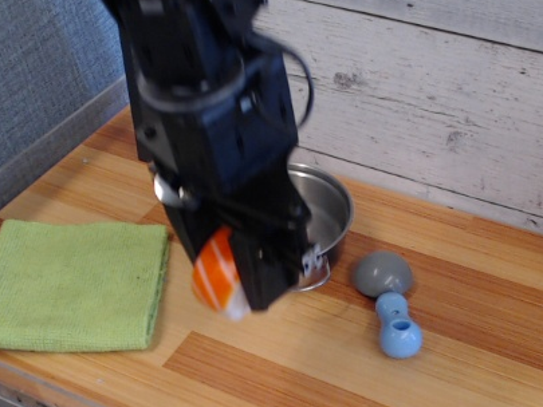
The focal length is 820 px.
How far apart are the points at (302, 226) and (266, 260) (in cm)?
2.8
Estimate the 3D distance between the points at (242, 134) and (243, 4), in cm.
5.0
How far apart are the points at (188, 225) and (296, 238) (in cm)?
6.9
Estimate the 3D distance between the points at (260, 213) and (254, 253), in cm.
2.1
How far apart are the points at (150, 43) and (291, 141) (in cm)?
7.7
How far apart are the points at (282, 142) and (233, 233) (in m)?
0.043
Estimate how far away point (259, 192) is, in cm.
32.1
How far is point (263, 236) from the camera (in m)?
0.327
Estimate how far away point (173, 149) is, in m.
0.326
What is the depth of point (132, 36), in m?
0.283
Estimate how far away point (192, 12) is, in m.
0.270
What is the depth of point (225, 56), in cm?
29.7
